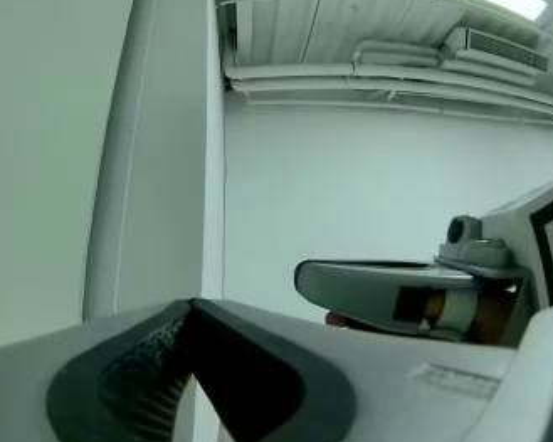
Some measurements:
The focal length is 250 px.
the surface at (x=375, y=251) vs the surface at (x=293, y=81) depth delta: 0.33 m
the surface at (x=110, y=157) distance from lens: 0.41 m
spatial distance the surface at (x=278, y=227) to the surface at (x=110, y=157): 1.56 m
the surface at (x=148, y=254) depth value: 0.40 m
